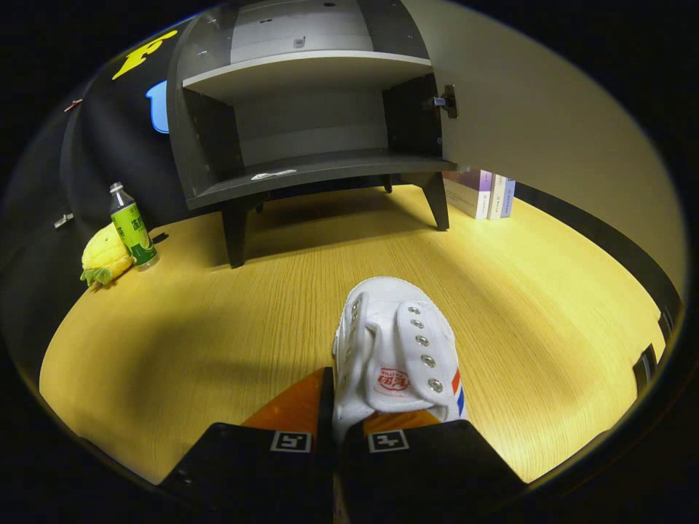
**Question:** Please tell me the depth of the point at 429,293 as seen from the camera. Roughly is fine.
**Answer:** Looks like 24 centimeters.

**Question:** what is distance of the pale woodgrain floor located at 236,320 to the camera
Roughly is fine.
**Answer:** The camera is 22 centimeters from the pale woodgrain floor located at 236,320.

**Question:** Compute the depth of the dark grey shoe cabinet located at 309,116 in camera coordinates. Roughly is fine.
**Answer:** Approximately 42 centimeters.

**Question:** Distance of the point at 404,133 from camera < 20 centimeters? Reply YES or NO.
**Answer:** NO

